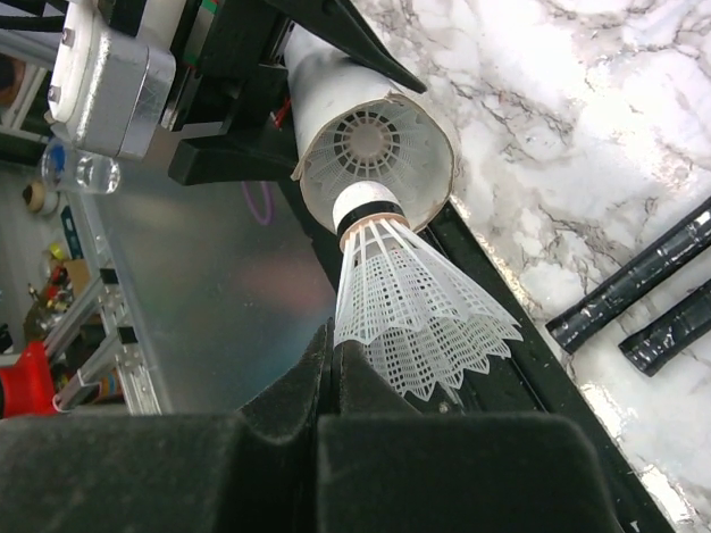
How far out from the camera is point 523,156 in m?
0.39

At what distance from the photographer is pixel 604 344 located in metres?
0.34

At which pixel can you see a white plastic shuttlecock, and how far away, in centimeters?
(415,301), 12.7 centimeters

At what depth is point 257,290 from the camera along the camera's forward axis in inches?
22.19

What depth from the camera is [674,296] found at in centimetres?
32.2

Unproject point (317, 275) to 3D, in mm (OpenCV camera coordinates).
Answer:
(-43, 11, 510)

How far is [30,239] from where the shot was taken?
2.22m

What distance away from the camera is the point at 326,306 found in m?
0.50

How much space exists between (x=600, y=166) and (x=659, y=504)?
0.26m

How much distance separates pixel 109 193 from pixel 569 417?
2.610 ft

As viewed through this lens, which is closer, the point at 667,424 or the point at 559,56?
the point at 667,424

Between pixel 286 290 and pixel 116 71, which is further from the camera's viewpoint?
pixel 286 290

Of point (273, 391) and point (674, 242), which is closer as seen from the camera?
point (273, 391)

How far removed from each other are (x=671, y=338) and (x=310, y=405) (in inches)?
12.49

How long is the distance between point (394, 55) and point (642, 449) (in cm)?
42.2

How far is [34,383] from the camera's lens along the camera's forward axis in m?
0.83

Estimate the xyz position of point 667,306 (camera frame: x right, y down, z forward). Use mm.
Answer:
(229, 29, 323)

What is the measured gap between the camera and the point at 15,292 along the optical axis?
2034 millimetres
